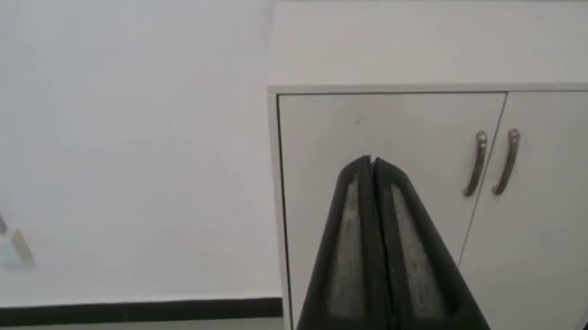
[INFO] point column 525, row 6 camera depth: 702 mm
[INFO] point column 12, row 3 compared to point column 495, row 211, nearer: point column 495, row 211
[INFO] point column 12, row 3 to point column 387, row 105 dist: 597 mm
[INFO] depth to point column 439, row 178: 573 mm
